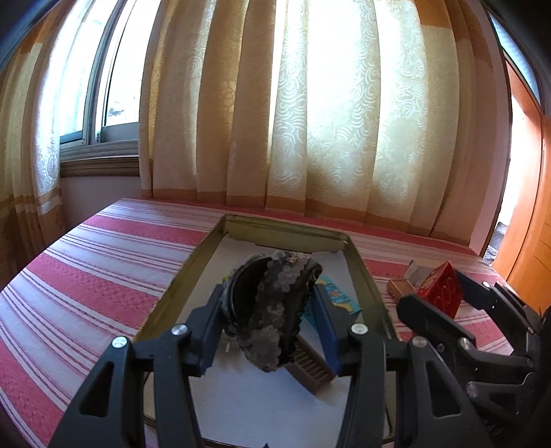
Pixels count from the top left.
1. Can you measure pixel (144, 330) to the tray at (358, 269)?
243 mm
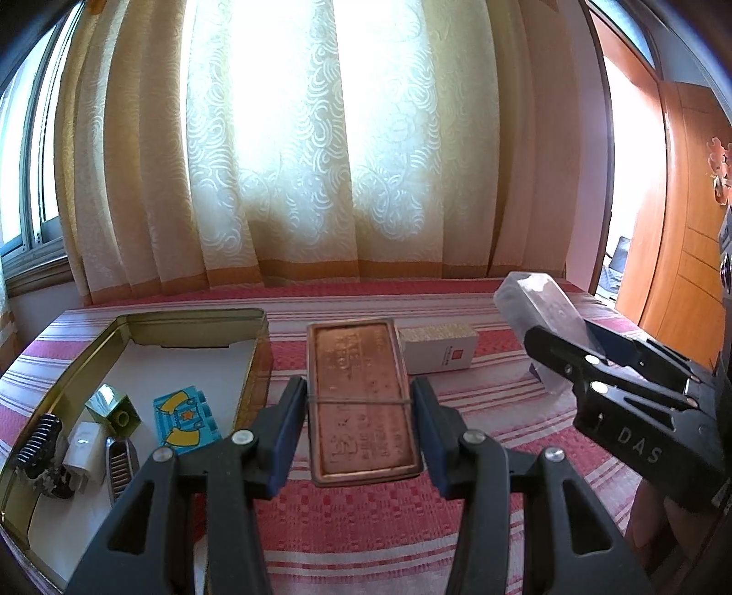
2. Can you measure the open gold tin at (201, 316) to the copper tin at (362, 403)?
229 mm
